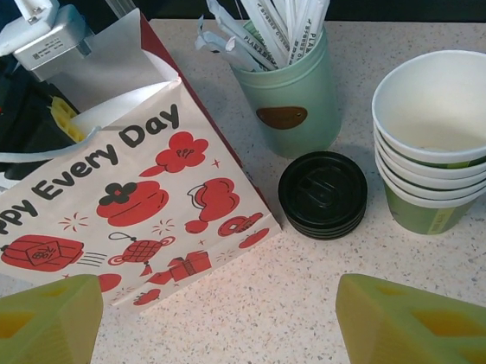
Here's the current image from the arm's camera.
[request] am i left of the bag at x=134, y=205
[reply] no
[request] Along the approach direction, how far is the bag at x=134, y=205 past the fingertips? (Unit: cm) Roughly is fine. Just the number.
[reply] 16
